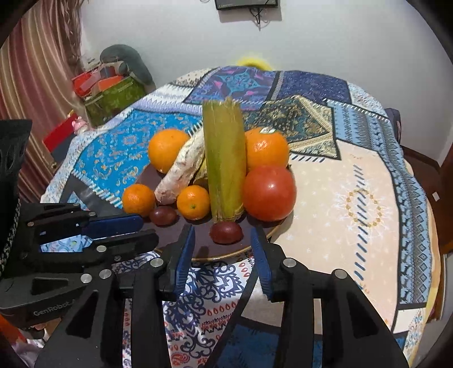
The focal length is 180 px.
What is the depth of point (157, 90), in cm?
43.2
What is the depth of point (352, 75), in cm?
75.8
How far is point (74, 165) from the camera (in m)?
0.278
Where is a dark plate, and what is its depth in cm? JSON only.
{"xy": [206, 249], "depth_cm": 14.8}
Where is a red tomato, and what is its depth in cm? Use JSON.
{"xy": [269, 187], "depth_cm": 13.4}
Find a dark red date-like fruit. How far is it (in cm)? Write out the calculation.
Location: (224, 233)
Edge pixels: (209, 235), (242, 230)
Size in the image = sqrt((242 - 209)^2 + (235 - 230)^2) = 33 px
Real size ≈ 2.9 cm
Distance = focal length * real size / size in the image = 180 * 2.9 / 33 = 15.8 cm
